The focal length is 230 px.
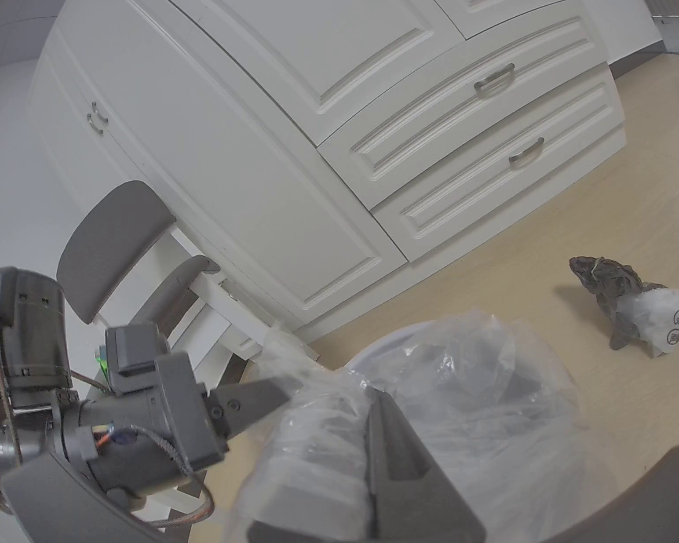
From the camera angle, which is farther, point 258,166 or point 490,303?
point 258,166

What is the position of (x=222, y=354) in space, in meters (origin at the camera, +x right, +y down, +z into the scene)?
(-0.595, 0.413, 1.052)

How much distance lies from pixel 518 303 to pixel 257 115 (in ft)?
2.177

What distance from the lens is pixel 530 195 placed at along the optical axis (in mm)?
449

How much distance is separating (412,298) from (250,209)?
48.7 centimetres

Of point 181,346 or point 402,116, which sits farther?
point 402,116

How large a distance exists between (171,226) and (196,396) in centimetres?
61.8

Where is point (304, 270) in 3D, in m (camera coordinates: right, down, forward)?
(-0.097, -0.003, 0.633)

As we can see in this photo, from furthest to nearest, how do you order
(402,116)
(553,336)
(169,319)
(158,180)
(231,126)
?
(158,180)
(231,126)
(402,116)
(553,336)
(169,319)

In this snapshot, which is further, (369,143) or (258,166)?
(258,166)

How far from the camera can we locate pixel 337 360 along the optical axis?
0.647m

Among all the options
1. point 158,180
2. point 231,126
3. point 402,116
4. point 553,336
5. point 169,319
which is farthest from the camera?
point 158,180

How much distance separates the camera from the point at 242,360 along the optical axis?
3.627ft

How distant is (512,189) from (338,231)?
0.444m

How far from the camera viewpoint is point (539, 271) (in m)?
0.363

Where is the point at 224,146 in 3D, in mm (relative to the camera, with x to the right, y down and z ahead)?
(-272, -290, 465)

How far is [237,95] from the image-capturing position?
40.1 cm

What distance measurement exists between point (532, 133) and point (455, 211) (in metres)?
0.271

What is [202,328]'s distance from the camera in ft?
0.849

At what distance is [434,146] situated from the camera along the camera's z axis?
0.413 metres

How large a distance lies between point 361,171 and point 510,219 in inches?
16.05

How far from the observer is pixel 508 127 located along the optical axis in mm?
367

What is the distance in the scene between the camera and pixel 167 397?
0.229 ft
